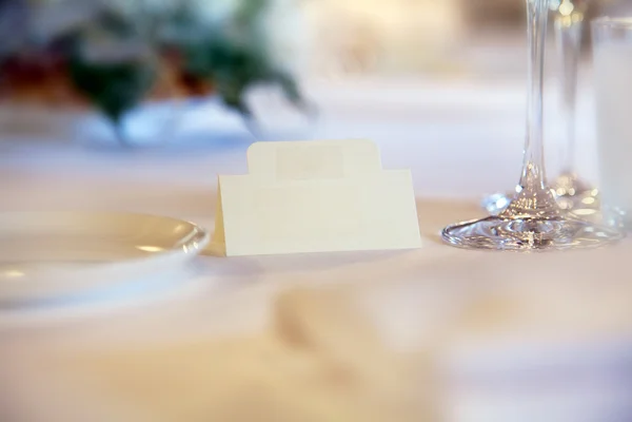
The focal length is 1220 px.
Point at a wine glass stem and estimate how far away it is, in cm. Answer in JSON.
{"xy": [568, 81], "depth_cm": 66.0}
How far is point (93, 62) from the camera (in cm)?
77.8
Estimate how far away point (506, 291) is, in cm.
45.3
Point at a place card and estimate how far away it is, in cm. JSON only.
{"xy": [314, 200], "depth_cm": 50.6}
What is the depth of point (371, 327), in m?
0.432
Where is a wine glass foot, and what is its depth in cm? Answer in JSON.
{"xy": [528, 234], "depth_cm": 52.2}
